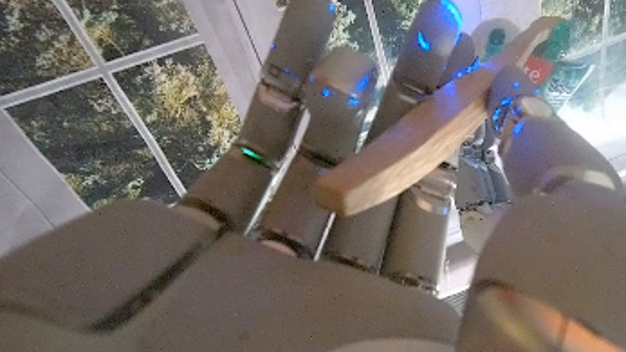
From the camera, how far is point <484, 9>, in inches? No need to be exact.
Roughly 22in.
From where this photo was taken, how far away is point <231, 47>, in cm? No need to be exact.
55cm, roughly.
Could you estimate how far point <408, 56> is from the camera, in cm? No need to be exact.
The camera is 12cm from point <408, 56>.
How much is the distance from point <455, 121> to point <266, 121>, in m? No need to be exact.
Approximately 0.06m.
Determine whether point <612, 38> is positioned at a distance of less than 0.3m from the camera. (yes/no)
no
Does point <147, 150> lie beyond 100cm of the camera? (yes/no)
no
